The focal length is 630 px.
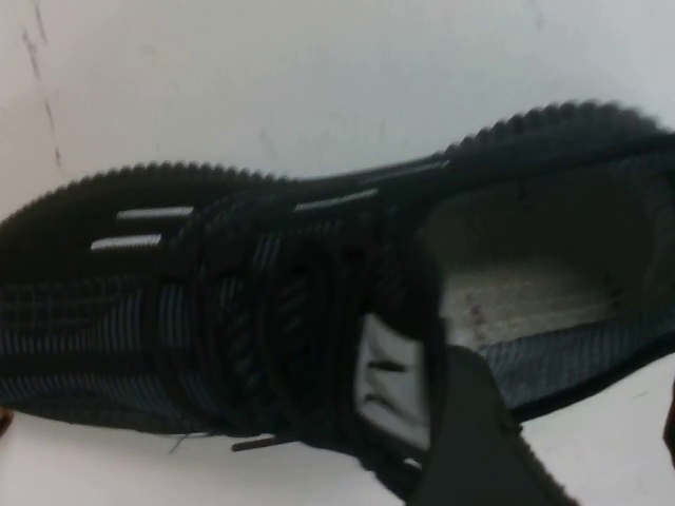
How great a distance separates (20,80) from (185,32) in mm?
69

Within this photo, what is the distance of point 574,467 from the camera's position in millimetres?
280

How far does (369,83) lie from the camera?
248 mm

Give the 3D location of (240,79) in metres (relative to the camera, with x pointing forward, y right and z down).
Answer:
(0.249, -0.036, -0.071)

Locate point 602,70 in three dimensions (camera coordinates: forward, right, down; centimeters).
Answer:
(23.8, 10.0, -7.1)

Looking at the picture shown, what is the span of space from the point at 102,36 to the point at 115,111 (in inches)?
1.09

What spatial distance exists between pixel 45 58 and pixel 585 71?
205 mm

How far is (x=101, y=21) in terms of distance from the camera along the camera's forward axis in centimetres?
24.2

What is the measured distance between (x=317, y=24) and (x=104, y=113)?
90 millimetres

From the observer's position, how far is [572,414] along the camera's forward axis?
274 millimetres

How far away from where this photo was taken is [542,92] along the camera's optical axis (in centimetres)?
24.2

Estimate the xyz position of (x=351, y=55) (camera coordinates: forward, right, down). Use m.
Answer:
(0.246, 0.007, -0.079)

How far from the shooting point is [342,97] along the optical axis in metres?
0.250

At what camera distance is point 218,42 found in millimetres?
244

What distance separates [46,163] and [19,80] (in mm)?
33

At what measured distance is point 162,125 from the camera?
0.252m

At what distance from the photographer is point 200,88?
25.0 cm

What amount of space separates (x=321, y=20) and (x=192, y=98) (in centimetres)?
5.8
